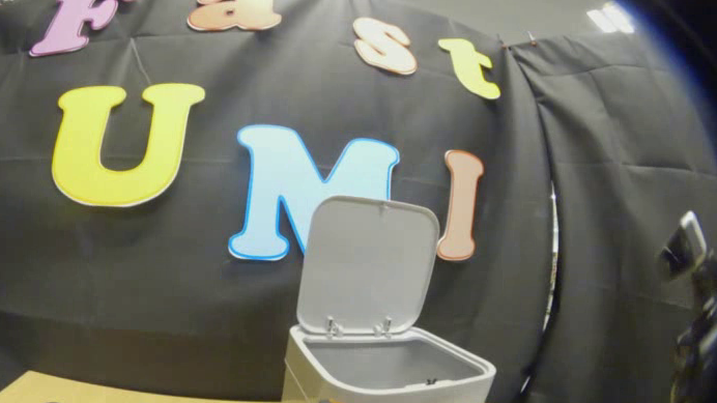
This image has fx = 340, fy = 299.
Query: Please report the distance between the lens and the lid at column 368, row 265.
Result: 47.7 cm
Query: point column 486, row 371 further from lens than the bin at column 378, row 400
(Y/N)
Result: Y
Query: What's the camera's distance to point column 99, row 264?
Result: 52.7 cm
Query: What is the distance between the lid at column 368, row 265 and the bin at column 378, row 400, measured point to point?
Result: 25.1 cm
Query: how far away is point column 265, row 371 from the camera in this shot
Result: 64.0 cm
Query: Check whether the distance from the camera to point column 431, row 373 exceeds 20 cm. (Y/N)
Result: Y
